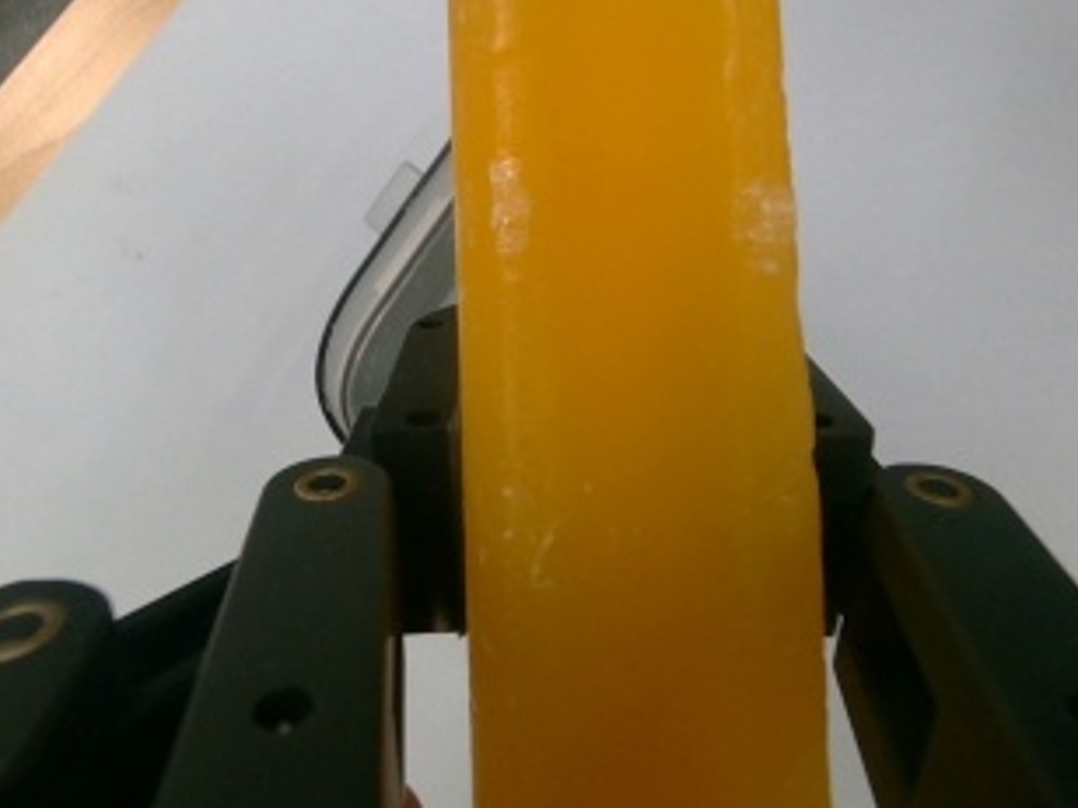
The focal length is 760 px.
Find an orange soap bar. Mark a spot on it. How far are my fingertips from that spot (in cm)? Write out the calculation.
Where the fingertips would meet: at (572, 355), depth ≈ 10.8 cm
Orange soap bar: at (638, 484), depth ≈ 7.4 cm
Forward = object depth - fingertip depth = 7.4 - 10.8 = -3.4 cm
Right of the fingertips ≈ 0.5 cm
Down from the fingertips ≈ 1.4 cm
Total distance = √(forward² + right² + down²) = √((-3.4)² + 0.5² + 1.4²) = 3.7 cm
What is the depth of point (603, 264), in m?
0.076
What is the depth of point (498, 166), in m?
0.077
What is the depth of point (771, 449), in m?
0.075
